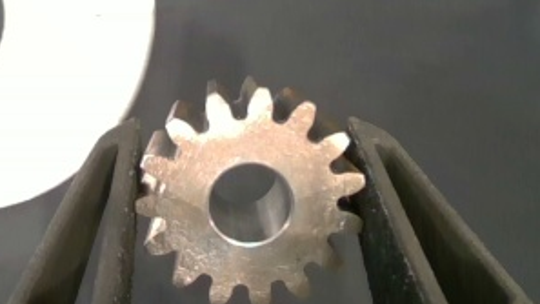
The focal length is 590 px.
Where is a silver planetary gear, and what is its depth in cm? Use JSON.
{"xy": [244, 237], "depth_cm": 11.2}
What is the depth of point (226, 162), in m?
0.11
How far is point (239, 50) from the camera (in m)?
0.20
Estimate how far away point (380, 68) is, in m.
0.20
